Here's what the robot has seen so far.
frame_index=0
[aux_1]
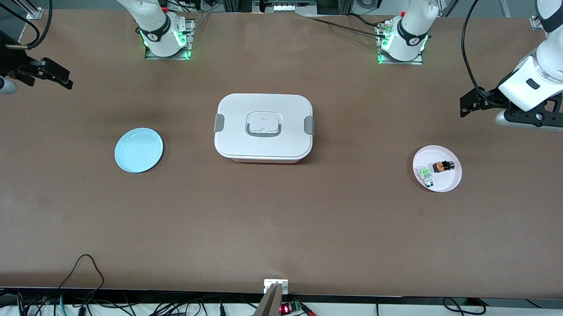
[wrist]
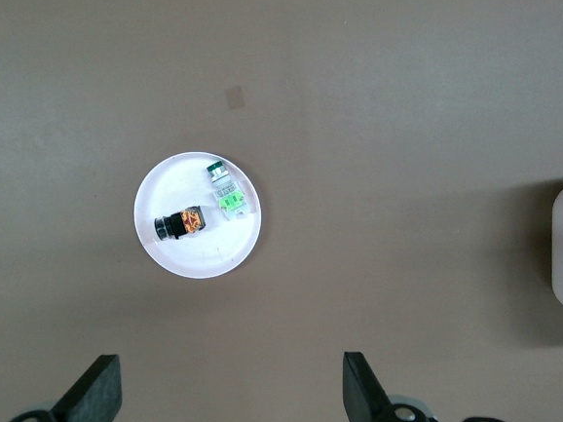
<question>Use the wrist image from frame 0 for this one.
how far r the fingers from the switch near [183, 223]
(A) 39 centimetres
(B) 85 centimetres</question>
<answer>A</answer>
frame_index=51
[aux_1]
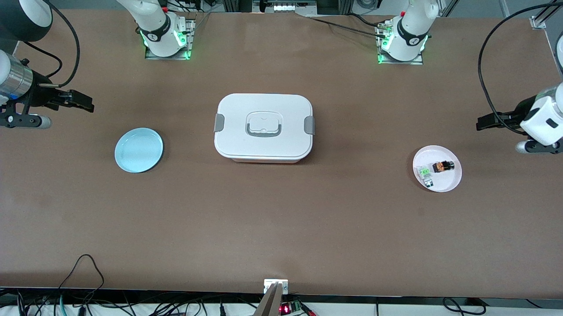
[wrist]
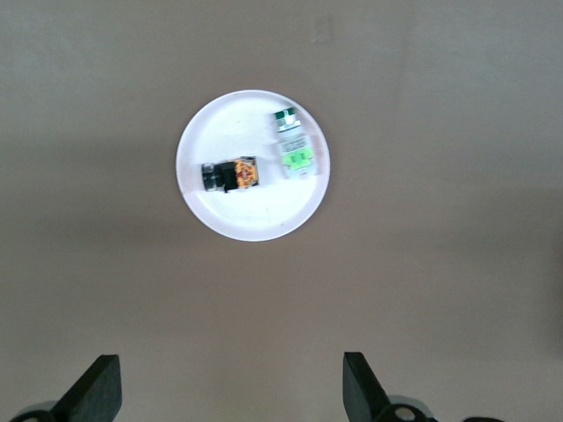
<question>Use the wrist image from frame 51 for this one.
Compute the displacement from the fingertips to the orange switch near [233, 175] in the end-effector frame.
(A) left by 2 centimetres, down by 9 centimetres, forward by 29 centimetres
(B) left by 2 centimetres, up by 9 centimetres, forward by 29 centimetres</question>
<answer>B</answer>
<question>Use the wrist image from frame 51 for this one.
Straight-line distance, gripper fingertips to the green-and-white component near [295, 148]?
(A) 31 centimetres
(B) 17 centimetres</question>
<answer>A</answer>
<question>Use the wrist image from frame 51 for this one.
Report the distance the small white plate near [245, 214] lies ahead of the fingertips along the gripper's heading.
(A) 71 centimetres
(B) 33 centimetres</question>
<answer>B</answer>
